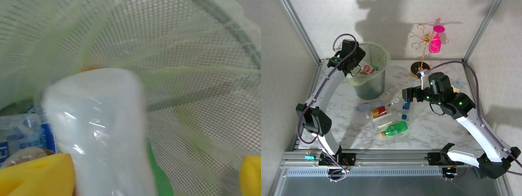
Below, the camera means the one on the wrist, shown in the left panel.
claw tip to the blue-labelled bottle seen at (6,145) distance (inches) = 7
